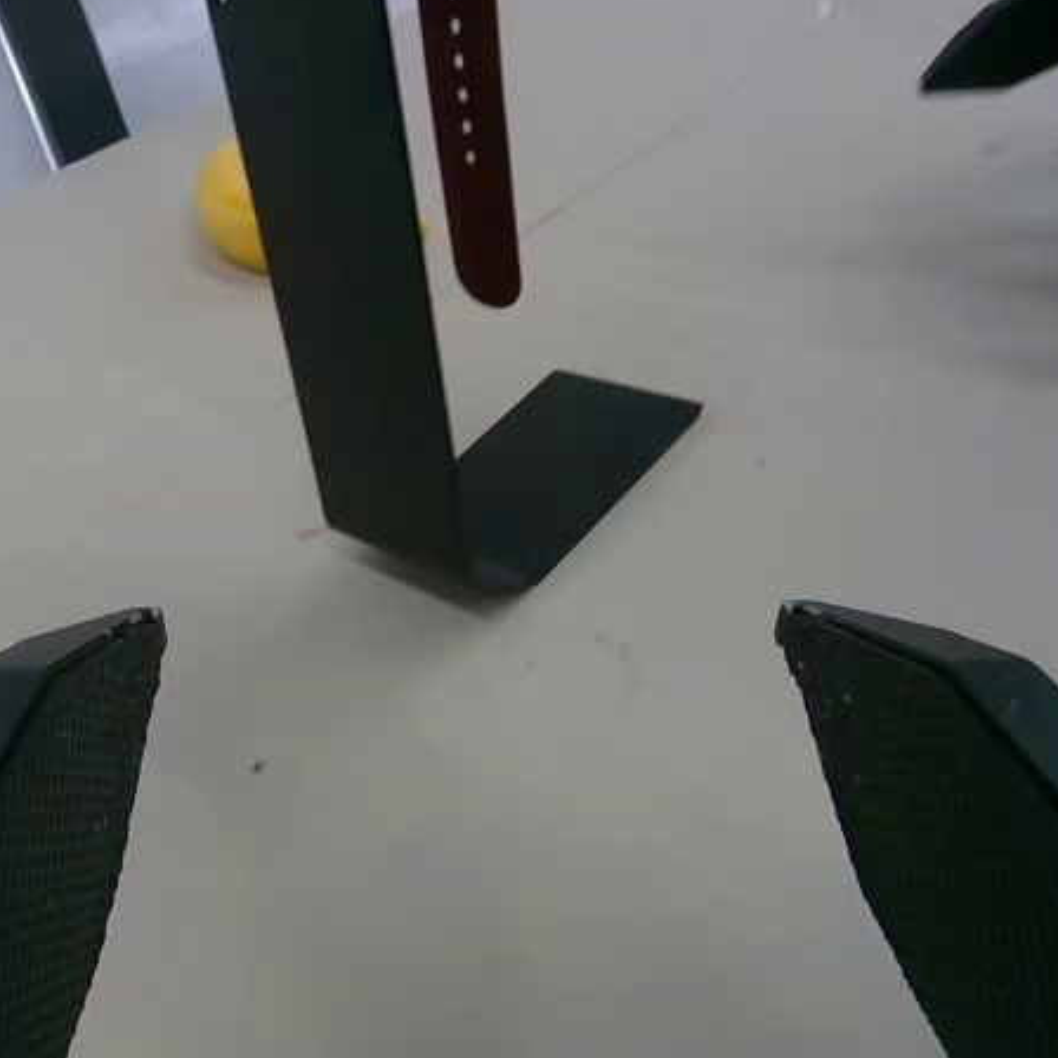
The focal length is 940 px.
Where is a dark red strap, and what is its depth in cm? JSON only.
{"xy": [461, 38], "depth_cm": 19.6}
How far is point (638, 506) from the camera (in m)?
0.257
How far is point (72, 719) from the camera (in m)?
0.077
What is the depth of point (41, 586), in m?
0.285
